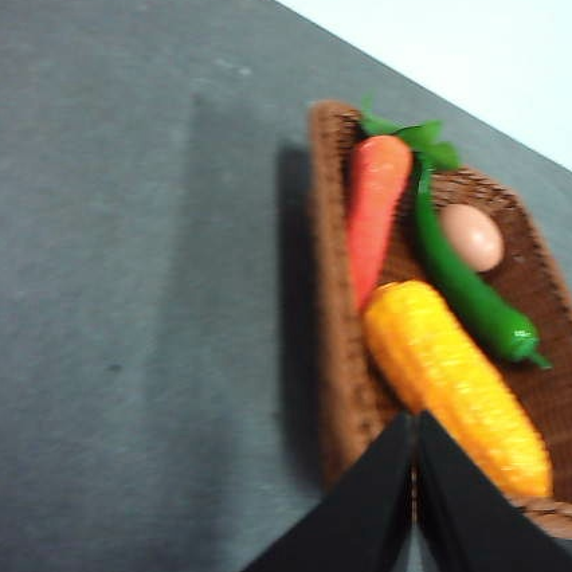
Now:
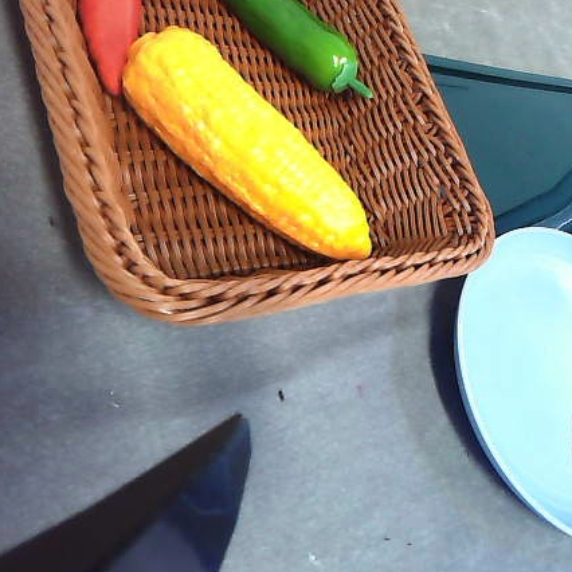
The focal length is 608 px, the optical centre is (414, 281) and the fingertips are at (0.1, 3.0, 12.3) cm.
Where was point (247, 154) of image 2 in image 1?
[456, 384]
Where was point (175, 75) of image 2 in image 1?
[411, 313]
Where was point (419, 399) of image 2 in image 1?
out of view
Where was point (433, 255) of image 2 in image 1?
out of view
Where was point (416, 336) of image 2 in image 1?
out of view
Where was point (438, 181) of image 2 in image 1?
out of view
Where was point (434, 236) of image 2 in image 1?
out of view
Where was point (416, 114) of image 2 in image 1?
out of view
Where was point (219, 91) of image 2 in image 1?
[443, 331]
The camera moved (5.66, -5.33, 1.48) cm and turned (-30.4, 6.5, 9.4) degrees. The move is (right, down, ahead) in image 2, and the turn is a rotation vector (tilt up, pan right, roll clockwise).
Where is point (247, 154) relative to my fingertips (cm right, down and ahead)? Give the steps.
In image 1: (456, 384)
Lens distortion: small
Corrected for the turn = (456, 384) rotated by (30.4, -6.5, -9.4) degrees = (375, 49)
Shift in x = 375 - 247 = 128 px
Pixels from centre = 375 - 414 = -39 px
Depth = (focal length * move right - pixels from centre * move ahead) / shift = (608 * 5.66 - (-39) * 1.48) / 128 = (3441.28 - (-57.72)) / 128 = 3499 / 128 = 27.3 cm
Right of the camera = (x - centre x) * depth / focal length = (247 - 414) * 27.3 / 608 = -7.5 cm
Down from the camera = (y - centre y) * depth / focal length = (154 - 281) * 27.3 / 608 = -5.7 cm
Offset = (right, down, depth) - fingertips = (-7.5, -5.7, 27.3) - (0.1, 3.0, 12.3) = (-7.6, -8.7, 15.0) cm
Between the fingers? no
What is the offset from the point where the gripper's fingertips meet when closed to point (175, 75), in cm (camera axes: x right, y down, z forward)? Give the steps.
In image 1: (411, 313)
Lens distortion: small
Corrected for the turn = (411, 313) rotated by (30.4, -6.5, -9.4) degrees = (312, -27)
Shift in x = 312 - 175 = 137 px
Pixels from centre = 312 - 414 = -102 px
Depth = (focal length * move right - pixels from centre * move ahead) / shift = (608 * 5.66 - (-102) * 1.48) / 137 = (3441.28 - (-150.96)) / 137 = 3592.24 / 137 = 26.2 cm
Right of the camera = (x - centre x) * depth / focal length = (175 - 414) * 26.2 / 608 = -10.3 cm
Down from the camera = (y - centre y) * depth / focal length = (75 - 281) * 26.2 / 608 = -8.9 cm
Offset = (right, down, depth) - fingertips = (-10.3, -8.9, 26.2) - (0.1, 3.0, 12.3) = (-10.4, -11.9, 13.9) cm
Between the fingers? no
